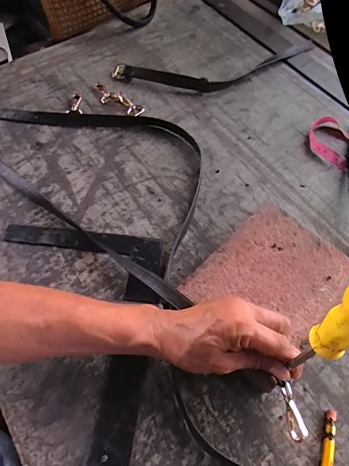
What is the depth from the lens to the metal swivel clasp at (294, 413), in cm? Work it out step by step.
Edge pixels: (280, 382), (302, 441)
Real size across the line of sight ≈ 5.7 cm
Size in pixels = √((302 − 280)² + (441 − 382)²) = 63 px
Focal length ≈ 310 px
Depth = focal length × real size ÷ size in pixels = 310 × 5.7 ÷ 63 = 28.0 cm
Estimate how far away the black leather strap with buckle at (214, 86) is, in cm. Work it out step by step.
Edge pixels: (112, 71), (311, 49)
Real size across the line of sight ≈ 34.8 cm
Size in pixels = √((311 − 112)² + (71 − 49)²) = 200 px
Depth = focal length × real size ÷ size in pixels = 310 × 34.8 ÷ 200 = 53.9 cm
